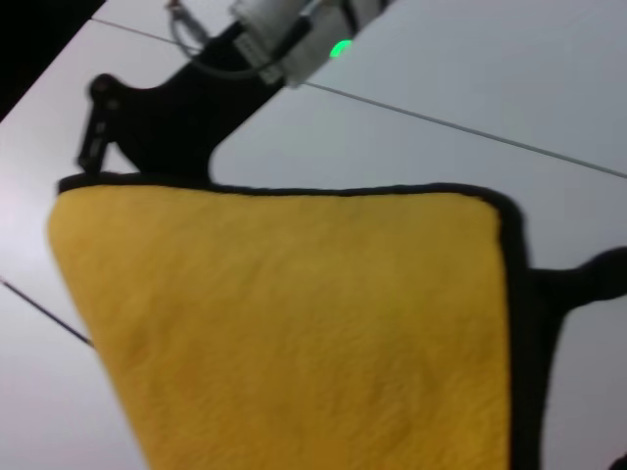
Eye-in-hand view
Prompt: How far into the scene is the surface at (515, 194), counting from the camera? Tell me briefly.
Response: From the lens, the surface at (515, 194) is about 52.7 centimeters away.

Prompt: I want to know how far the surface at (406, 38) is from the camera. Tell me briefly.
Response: From the lens, the surface at (406, 38) is about 64.1 centimeters away.

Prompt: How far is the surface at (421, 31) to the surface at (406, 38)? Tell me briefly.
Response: The distance of the surface at (421, 31) from the surface at (406, 38) is about 1.8 centimeters.

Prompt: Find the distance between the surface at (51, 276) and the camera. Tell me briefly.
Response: From where the picture was taken, the surface at (51, 276) is about 62.6 centimeters away.

